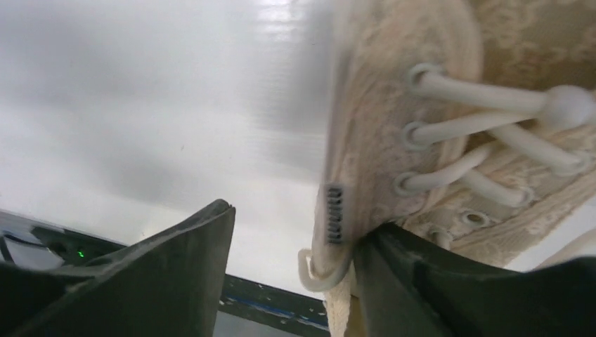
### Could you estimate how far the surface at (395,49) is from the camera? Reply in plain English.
Maybe 8.2 cm.

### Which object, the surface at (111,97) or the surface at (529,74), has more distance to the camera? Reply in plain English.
The surface at (111,97) is more distant.

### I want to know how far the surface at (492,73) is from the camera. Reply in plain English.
Somewhere near 9.5 cm.

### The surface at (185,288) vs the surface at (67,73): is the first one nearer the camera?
yes

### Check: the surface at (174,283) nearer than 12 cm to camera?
yes

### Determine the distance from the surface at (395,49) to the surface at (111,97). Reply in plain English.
Best guess: 18.1 cm.

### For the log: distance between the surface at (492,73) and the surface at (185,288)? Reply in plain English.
About 11.6 cm.

